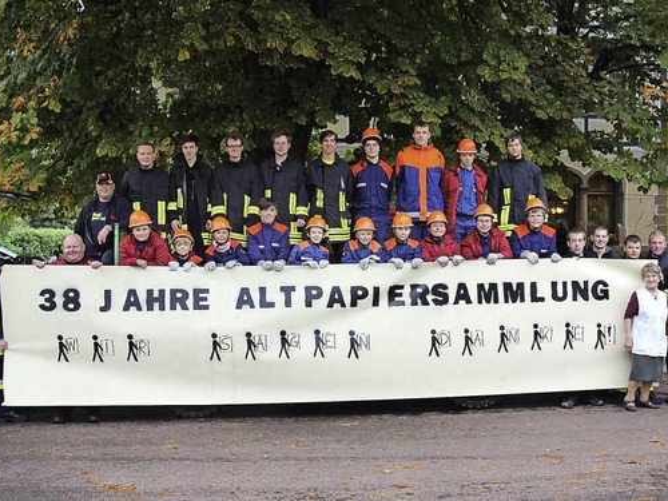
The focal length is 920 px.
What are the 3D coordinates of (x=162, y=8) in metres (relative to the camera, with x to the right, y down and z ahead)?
(-2.25, -3.17, 12.14)

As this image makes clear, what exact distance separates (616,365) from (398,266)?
8.24 ft

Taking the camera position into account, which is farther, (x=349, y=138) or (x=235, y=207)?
(x=349, y=138)

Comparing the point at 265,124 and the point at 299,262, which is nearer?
the point at 299,262

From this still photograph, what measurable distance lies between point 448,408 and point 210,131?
5.15 m

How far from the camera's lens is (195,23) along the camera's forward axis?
36.8 ft

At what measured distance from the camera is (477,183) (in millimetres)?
10317

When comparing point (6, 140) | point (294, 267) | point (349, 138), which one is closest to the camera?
point (294, 267)

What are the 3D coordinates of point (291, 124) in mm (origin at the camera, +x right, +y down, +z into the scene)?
(-551, -1646, 12129)

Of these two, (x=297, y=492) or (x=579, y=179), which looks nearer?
(x=297, y=492)

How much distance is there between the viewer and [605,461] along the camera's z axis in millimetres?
7249

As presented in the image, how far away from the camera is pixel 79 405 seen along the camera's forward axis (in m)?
8.95

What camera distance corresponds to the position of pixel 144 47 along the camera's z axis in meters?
11.6

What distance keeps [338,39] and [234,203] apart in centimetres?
250

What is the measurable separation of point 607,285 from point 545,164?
3231 mm

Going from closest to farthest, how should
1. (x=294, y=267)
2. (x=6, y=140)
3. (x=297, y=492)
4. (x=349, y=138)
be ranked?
1. (x=297, y=492)
2. (x=294, y=267)
3. (x=6, y=140)
4. (x=349, y=138)

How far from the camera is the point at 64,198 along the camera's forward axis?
13319 millimetres

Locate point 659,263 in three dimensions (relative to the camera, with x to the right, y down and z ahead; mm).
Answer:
(3420, 140, 9661)

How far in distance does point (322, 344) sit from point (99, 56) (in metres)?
5.61

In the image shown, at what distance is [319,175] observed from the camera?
1025 centimetres

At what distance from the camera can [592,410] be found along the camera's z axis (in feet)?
30.3

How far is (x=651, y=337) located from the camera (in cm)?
917

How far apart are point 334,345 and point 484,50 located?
4907mm
